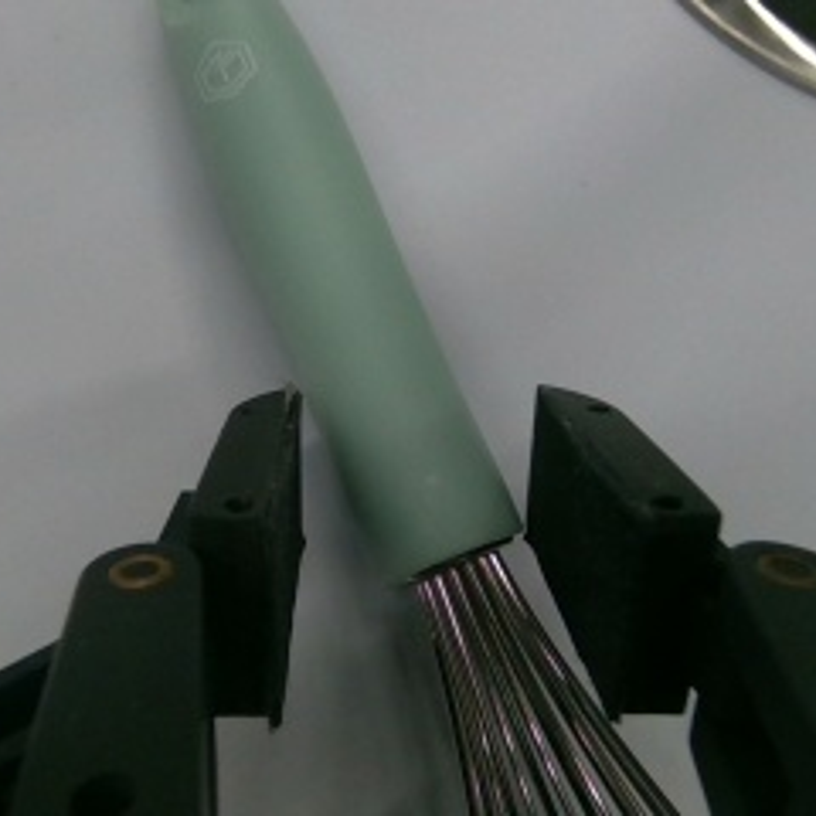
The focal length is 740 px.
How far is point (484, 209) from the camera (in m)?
0.14
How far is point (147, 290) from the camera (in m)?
0.13
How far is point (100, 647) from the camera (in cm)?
5.8
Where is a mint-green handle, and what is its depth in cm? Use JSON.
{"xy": [423, 481], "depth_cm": 10.3}
